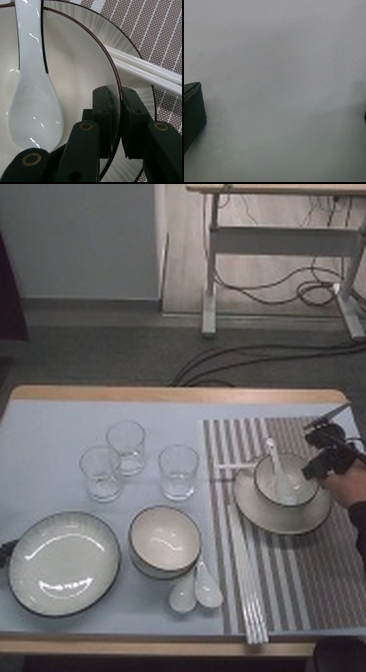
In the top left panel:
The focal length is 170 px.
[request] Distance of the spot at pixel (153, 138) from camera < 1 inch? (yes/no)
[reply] no
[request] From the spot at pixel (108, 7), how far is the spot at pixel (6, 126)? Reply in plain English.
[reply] The distance from the spot at pixel (108, 7) to the spot at pixel (6, 126) is 5.6 inches.
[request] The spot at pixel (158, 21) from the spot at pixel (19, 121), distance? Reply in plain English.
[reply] Straight-line distance, the spot at pixel (158, 21) to the spot at pixel (19, 121): 6.1 inches.
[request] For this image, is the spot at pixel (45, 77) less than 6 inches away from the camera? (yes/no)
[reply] yes
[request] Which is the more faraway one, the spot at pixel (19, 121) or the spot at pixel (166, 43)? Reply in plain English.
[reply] Given the spot at pixel (19, 121) and the spot at pixel (166, 43), the farther one from the lens is the spot at pixel (166, 43).
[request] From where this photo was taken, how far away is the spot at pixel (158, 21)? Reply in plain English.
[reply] The distance from the camera to the spot at pixel (158, 21) comes out to 6.4 inches.
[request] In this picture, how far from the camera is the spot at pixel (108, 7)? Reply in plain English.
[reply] Along the camera's viewing axis, the spot at pixel (108, 7) is 6.5 inches out.
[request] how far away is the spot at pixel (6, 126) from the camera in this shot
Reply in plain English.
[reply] The spot at pixel (6, 126) appears at a camera distance of 4.8 inches.
